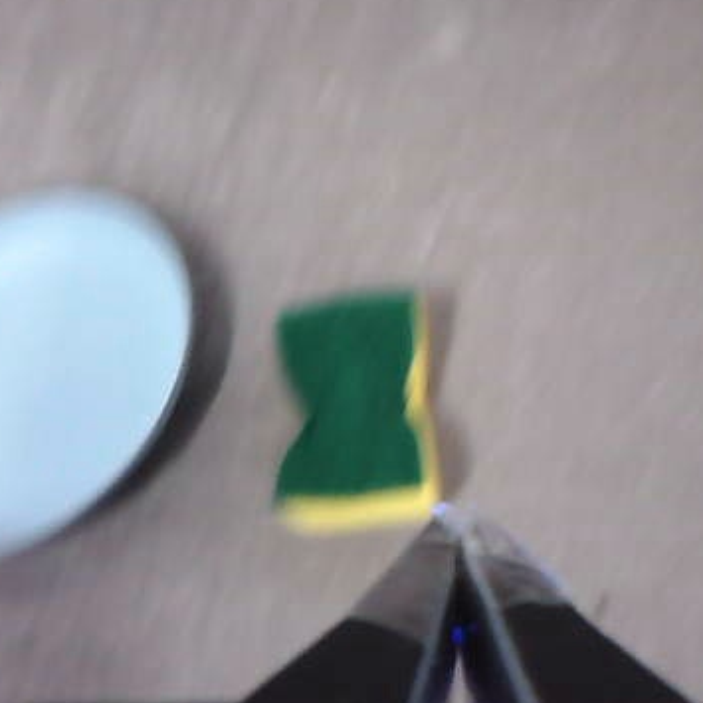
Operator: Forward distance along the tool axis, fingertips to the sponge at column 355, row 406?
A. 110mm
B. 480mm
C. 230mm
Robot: C. 230mm
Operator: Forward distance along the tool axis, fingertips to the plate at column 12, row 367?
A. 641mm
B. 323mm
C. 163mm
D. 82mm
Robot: B. 323mm
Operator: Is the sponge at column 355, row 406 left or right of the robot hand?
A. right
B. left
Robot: B. left
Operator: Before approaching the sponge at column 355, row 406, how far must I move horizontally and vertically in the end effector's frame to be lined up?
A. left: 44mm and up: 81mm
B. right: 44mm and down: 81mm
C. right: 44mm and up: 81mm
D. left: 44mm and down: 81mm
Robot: D. left: 44mm and down: 81mm
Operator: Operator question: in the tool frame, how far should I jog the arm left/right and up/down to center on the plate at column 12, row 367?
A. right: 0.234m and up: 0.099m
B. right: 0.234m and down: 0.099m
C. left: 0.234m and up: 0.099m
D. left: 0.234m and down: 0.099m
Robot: D. left: 0.234m and down: 0.099m
